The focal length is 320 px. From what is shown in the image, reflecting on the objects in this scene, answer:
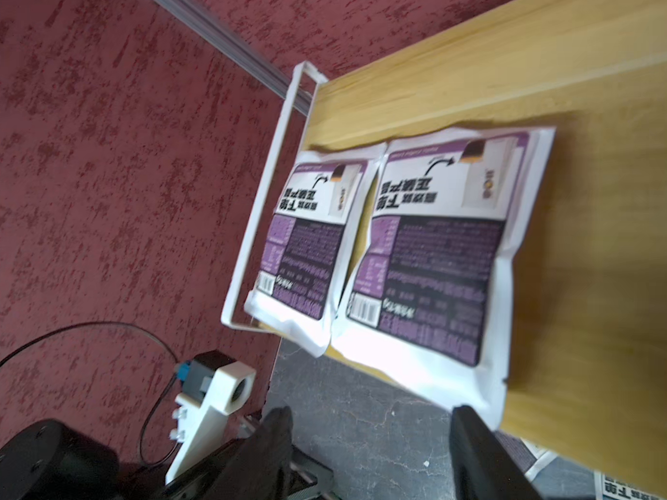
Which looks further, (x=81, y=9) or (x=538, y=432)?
(x=81, y=9)

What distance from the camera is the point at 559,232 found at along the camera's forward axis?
0.120m

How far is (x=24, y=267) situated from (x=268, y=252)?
51.9 cm

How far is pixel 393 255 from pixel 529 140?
0.076 meters

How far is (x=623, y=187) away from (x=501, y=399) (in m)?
0.085

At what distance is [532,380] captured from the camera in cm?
11.5

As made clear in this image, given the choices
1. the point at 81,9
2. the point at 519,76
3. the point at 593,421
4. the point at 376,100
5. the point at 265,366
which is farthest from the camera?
the point at 265,366

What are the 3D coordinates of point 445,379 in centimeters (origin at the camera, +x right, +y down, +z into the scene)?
(4.5, 4.8, 12.7)

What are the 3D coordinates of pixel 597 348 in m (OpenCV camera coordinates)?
(0.091, 0.032, 0.103)

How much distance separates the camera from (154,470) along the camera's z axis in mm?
295

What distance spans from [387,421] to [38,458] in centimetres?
41.8

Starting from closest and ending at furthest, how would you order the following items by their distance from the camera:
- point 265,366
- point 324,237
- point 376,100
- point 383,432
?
point 324,237 < point 376,100 < point 383,432 < point 265,366

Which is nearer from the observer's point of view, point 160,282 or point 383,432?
point 383,432

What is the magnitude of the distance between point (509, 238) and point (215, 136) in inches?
27.81

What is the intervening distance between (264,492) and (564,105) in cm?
17.0

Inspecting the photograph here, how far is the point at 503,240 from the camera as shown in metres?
0.120

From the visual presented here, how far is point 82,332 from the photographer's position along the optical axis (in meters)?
0.596

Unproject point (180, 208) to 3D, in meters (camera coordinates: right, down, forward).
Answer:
(-0.300, -0.079, 0.678)

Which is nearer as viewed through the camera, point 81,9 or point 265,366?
point 81,9

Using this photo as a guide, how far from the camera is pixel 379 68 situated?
0.758ft

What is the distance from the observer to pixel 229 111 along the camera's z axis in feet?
2.383

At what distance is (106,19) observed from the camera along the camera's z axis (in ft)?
1.909

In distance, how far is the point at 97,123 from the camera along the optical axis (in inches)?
23.04
